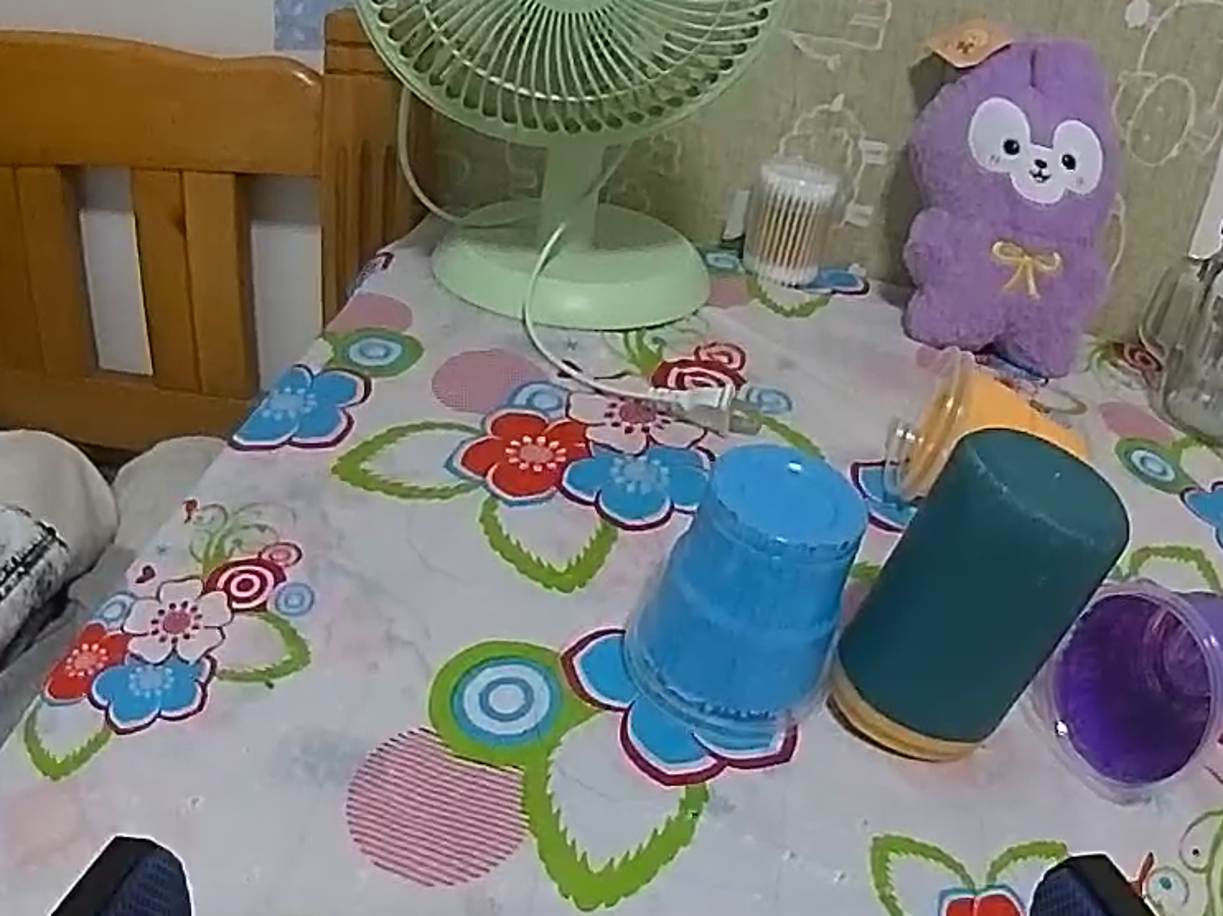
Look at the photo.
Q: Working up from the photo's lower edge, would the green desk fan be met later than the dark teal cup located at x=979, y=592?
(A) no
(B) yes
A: (B) yes
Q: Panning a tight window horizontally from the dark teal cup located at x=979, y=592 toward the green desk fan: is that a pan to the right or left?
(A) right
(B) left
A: (B) left
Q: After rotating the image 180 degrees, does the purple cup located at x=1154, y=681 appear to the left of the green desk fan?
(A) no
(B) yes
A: (B) yes
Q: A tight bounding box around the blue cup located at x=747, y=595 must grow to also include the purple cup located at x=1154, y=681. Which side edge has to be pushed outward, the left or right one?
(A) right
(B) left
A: (A) right
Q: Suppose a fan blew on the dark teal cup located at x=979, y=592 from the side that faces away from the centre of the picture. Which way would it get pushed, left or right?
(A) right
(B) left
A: (B) left
